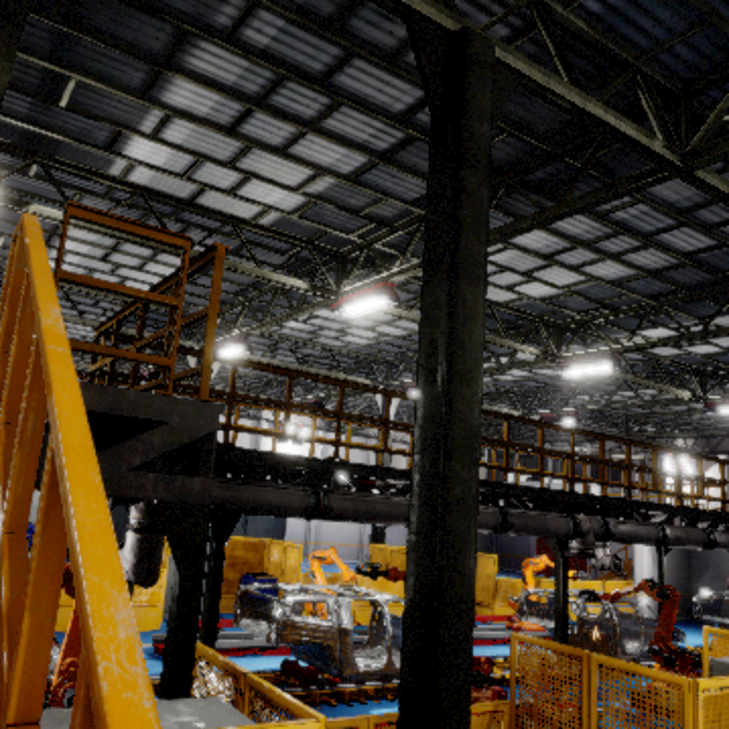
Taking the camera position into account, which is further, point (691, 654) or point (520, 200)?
point (691, 654)

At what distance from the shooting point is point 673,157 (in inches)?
341

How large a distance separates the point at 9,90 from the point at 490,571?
20.4 metres

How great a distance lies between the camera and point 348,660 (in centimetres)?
1151

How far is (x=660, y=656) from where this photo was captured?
14.1 m

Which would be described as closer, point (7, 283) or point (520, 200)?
point (7, 283)

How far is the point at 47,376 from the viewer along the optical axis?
2252 millimetres

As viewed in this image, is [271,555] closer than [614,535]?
No

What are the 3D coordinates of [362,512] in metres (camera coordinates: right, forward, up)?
(-0.08, 10.09, -2.30)

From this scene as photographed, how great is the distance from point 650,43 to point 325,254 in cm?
794

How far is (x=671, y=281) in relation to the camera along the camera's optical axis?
15.8m

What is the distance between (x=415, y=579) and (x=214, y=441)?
203cm

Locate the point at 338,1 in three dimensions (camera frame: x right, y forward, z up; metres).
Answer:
(-0.35, 7.61, 4.20)

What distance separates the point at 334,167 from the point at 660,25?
519cm

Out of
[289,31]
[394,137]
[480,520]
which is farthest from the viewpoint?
[480,520]

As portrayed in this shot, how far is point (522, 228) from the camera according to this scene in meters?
10.6

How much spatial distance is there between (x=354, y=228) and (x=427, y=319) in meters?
8.21

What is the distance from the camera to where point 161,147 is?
10839mm

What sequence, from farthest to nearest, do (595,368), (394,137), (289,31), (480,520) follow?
(595,368)
(480,520)
(394,137)
(289,31)

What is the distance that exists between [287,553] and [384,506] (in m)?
9.72

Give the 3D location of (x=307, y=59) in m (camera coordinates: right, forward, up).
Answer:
(-0.80, 8.61, 4.01)

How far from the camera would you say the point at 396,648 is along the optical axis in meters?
13.9

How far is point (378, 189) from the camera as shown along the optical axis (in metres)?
12.0
